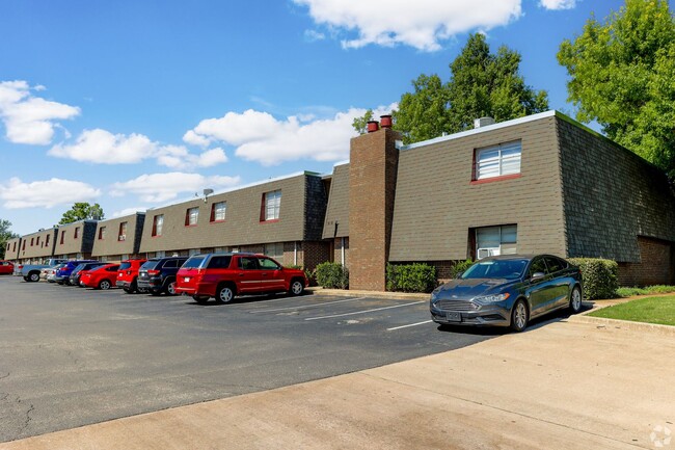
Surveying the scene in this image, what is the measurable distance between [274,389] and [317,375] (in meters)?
0.86

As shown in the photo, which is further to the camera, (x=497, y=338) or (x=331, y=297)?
(x=331, y=297)

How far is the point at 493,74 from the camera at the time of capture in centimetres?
4328

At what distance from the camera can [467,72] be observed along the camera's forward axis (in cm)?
4347

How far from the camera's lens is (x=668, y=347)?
8.51 metres

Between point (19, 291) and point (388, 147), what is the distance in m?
22.4

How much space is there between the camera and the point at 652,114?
2150 cm

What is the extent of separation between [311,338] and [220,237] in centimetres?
2324

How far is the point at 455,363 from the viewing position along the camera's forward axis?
7.66m

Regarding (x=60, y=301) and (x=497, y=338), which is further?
(x=60, y=301)

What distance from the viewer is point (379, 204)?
20953mm

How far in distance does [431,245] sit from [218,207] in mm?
19053

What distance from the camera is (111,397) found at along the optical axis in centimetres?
591

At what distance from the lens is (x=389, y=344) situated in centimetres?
919

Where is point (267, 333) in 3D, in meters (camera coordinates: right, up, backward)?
(-1.54, -2.37, -10.72)

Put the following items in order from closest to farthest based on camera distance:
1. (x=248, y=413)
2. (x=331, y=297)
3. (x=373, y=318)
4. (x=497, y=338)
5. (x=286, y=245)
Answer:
(x=248, y=413) → (x=497, y=338) → (x=373, y=318) → (x=331, y=297) → (x=286, y=245)

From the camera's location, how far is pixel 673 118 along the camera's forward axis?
20.8 meters

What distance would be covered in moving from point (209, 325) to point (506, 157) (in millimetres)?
11911

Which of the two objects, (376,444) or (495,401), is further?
(495,401)

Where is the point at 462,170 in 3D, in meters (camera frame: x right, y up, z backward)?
(4.78, 2.06, -18.67)

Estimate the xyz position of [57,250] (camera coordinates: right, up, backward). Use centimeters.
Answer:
(-3579, -332, -6247)

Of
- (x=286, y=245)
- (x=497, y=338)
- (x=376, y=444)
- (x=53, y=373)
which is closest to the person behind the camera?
(x=376, y=444)

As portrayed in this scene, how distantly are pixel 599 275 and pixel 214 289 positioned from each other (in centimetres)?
1263
